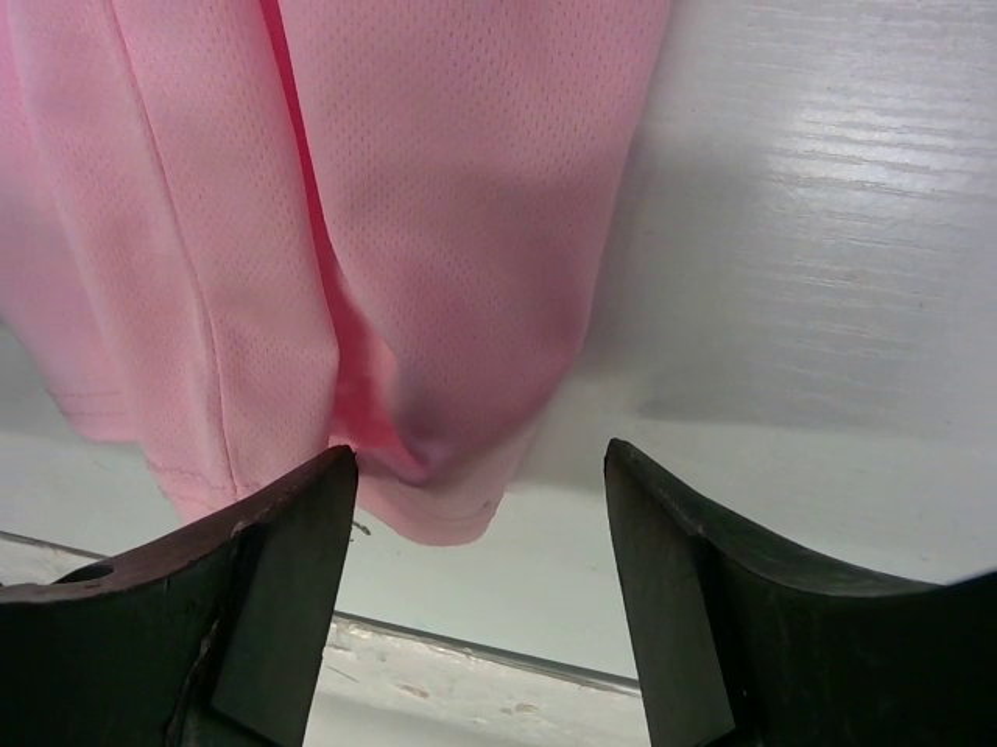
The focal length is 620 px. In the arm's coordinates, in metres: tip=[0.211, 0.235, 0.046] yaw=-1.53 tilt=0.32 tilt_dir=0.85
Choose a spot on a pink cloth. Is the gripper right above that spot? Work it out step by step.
Pink cloth: pixel (302, 224)
Going straight down, the gripper lands at: (481, 452)
Error right in the picture ≈ -0.035 m
Error up in the picture ≈ 0.055 m
Picture right, in the arm's axes = (cos(yaw), sin(yaw)) = (cos(-1.53), sin(-1.53)) = (0.041, -0.999)
Picture up, in the arm's axes = (-sin(yaw), cos(yaw)) = (0.999, 0.041)
Move = error right · picture right + error up · picture up = -0.035 · (0.041, -0.999) + 0.055 · (0.999, 0.041) = (0.054, 0.037) m
Target = tip + move = (0.211, 0.235) + (0.054, 0.037) = (0.265, 0.272) m
Distance to move = √(0.054² + 0.037²) = 0.065 m
Lined up (within 0.02 m)? 0.065 ≥ 0.02, so no
